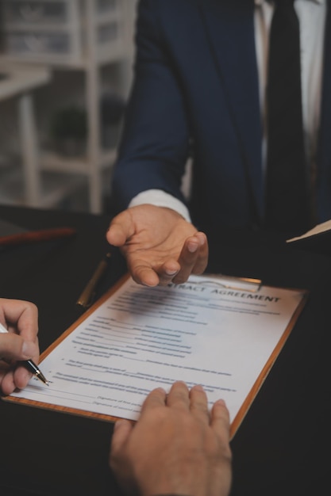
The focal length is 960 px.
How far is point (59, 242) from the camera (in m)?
1.22
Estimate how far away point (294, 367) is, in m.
0.94
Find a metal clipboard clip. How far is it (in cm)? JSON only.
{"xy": [234, 283], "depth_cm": 110.5}
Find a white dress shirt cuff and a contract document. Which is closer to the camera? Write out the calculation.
White dress shirt cuff: at (160, 201), depth ≈ 127.5 cm
Contract document: at (167, 347), depth ≈ 97.8 cm
Compare the depths: 97.8 < 127.5
Answer: contract document
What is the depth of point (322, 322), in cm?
101.7
